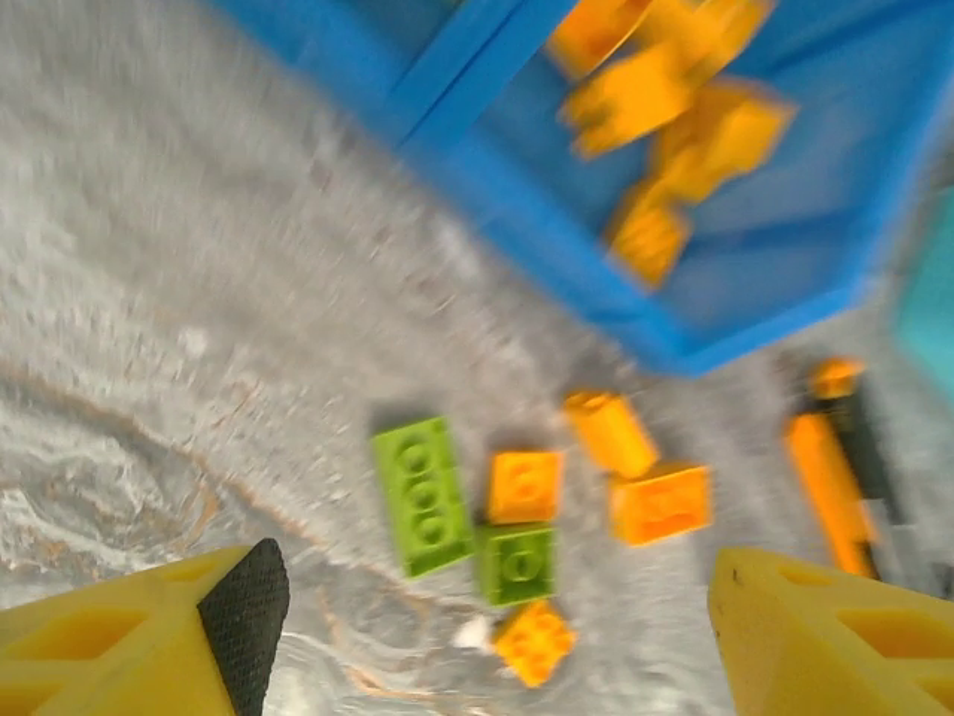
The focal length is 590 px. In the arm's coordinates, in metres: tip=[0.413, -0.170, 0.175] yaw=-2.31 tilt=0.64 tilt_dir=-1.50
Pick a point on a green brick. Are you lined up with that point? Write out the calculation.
Green brick: at (412, 454)
Spot straight below the gripper: (312, 445)
Error right in the image: about 0.038 m
Error up in the image: about -0.005 m
Image right, in the arm's axes = (cos(yaw), sin(yaw)) = (cos(-2.31), sin(-2.31)) = (-0.674, -0.739)
Image up, in the arm's axes = (-sin(yaw), cos(yaw)) = (0.739, -0.674)
Move = error right * image right + error up * image up = 0.038 * (-0.674, -0.739) + (-0.005) * (0.739, -0.674) = (-0.029, -0.025) m
Goal = tip + move = (0.413, -0.170) + (-0.029, -0.025) = (0.384, -0.195) m
Length of the move = sqrt((-0.029)^2 + (-0.025)^2) = 0.038 m
Lined up (within 0.02 m)? 0.038 >= 0.02, so no
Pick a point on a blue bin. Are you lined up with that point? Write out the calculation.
Blue bin: at (455, 85)
Spot straight below the gripper: (312, 445)
Error right in the image: about 0.030 m
Error up in the image: about 0.120 m
Image right, in the arm's axes = (cos(yaw), sin(yaw)) = (cos(-2.31), sin(-2.31)) = (-0.674, -0.739)
Image up, in the arm's axes = (-sin(yaw), cos(yaw)) = (0.739, -0.674)
Move = error right * image right + error up * image up = 0.030 * (-0.674, -0.739) + 0.120 * (0.739, -0.674) = (0.068, -0.103) m
Goal = tip + move = (0.413, -0.170) + (0.068, -0.103) = (0.481, -0.273) m
Length of the move = sqrt(0.068^2 + (-0.103)^2) = 0.123 m
Lined up (within 0.02 m)? 0.123 >= 0.02, so no
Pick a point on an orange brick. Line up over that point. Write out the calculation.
Orange brick: at (525, 478)
Spot straight below the gripper: (312, 445)
Error right in the image: about 0.092 m
Error up in the image: about -0.019 m
Image right, in the arm's axes = (cos(yaw), sin(yaw)) = (cos(-2.31), sin(-2.31)) = (-0.674, -0.739)
Image up, in the arm's axes = (-sin(yaw), cos(yaw)) = (0.739, -0.674)
Move = error right * image right + error up * image up = 0.092 * (-0.674, -0.739) + (-0.019) * (0.739, -0.674) = (-0.076, -0.055) m
Goal = tip + move = (0.413, -0.170) + (-0.076, -0.055) = (0.337, -0.225) m
Length of the move = sqrt((-0.076)^2 + (-0.055)^2) = 0.094 m
Already lined up (within 0.02 m)? 0.094 >= 0.02, so no
